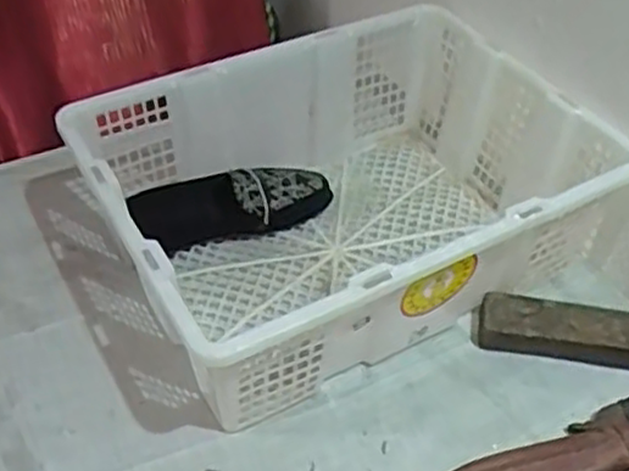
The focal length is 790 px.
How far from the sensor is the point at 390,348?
76.2cm

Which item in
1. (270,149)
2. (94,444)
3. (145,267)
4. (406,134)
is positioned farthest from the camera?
(406,134)

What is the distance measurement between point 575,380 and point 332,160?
387 millimetres

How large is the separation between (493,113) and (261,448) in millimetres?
455

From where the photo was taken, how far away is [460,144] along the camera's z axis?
3.127 feet

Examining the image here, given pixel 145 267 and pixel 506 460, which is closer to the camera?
pixel 145 267

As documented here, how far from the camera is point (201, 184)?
0.871 meters

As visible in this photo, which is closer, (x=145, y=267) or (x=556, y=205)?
(x=145, y=267)

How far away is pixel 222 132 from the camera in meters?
0.867

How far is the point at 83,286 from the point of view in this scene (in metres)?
0.807

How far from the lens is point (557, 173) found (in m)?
0.856

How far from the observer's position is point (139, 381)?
0.734 meters

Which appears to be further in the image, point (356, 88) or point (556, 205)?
point (356, 88)

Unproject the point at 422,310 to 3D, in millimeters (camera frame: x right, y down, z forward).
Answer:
(100, 70, 733)

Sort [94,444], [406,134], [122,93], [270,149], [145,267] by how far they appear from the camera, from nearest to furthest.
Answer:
1. [145,267]
2. [94,444]
3. [122,93]
4. [270,149]
5. [406,134]

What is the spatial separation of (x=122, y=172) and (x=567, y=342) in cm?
49.0

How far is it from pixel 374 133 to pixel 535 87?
0.792ft

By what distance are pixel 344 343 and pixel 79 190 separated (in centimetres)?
37.1

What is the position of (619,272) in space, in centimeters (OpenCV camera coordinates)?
(31.7, 3.8, 83.1)

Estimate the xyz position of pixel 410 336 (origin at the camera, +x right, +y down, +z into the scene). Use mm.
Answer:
(92, 97, 758)

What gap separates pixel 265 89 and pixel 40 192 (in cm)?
28.4

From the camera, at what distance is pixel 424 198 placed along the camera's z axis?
93.4 cm

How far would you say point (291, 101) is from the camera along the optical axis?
89.0cm
